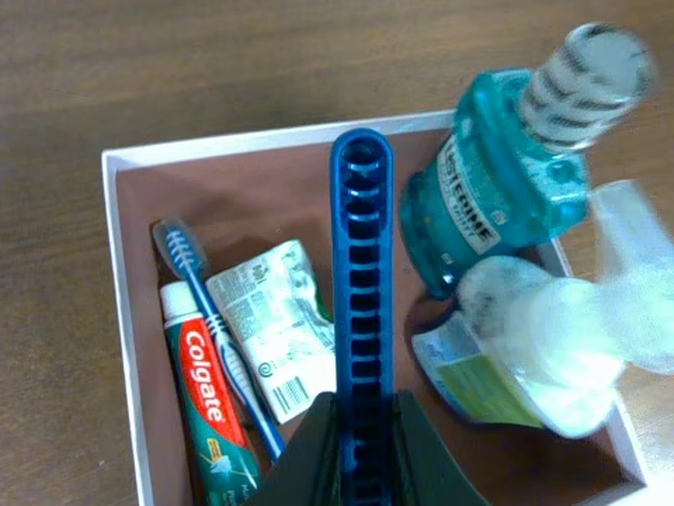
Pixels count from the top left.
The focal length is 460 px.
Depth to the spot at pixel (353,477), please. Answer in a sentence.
From the viewpoint of this photo, the spot at pixel (353,477) is 9 centimeters away.
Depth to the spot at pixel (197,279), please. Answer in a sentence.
From the viewpoint of this photo, the spot at pixel (197,279) is 25 centimeters away.
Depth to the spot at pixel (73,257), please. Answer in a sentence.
From the viewpoint of this photo, the spot at pixel (73,257) is 27 centimeters away.
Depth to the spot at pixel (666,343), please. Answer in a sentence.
From the viewpoint of this photo, the spot at pixel (666,343) is 12 centimeters away.
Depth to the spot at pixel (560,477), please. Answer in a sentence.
From the viewpoint of this photo, the spot at pixel (560,477) is 24 centimeters away.
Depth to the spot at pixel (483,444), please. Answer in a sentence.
From the viewpoint of this photo, the spot at pixel (483,444) is 26 centimeters away.
